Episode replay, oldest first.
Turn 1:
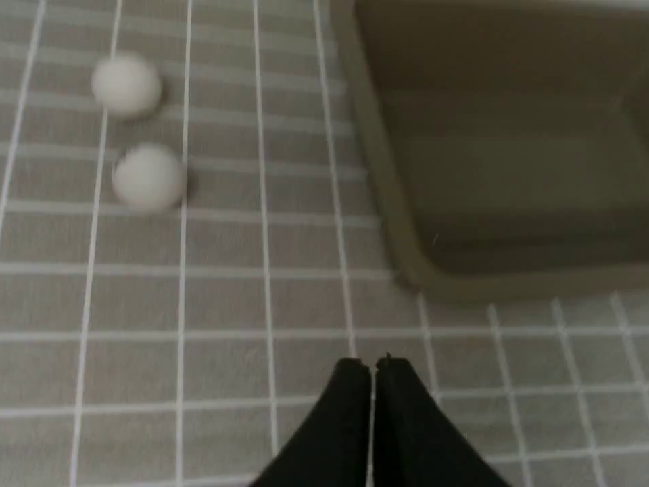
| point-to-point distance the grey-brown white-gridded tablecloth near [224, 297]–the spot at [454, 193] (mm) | 193 |
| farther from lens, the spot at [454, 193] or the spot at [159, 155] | spot at [454, 193] |
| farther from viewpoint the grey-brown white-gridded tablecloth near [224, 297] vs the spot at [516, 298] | grey-brown white-gridded tablecloth near [224, 297] |
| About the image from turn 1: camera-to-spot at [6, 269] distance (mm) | 348 |
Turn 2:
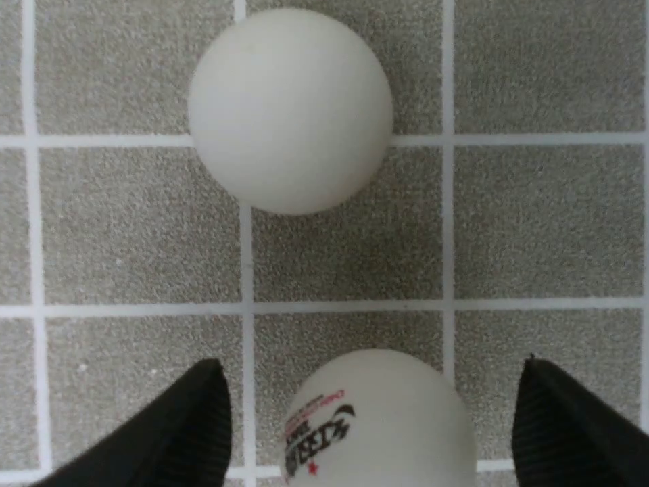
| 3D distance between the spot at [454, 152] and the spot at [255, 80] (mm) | 53 |
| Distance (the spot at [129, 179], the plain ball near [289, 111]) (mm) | 51 |
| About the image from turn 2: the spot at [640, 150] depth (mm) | 140 |
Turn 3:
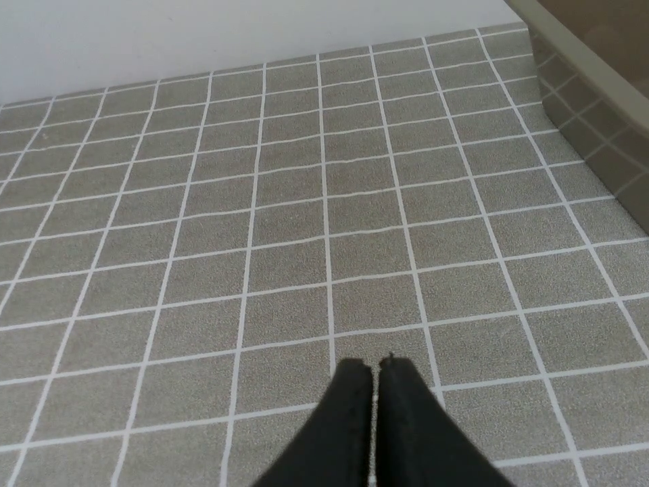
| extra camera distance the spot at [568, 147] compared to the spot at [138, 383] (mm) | 97 |
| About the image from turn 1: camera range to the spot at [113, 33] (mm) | 463 |
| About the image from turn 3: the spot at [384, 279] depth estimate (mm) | 330 |
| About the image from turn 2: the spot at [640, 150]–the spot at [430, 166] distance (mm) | 50 |
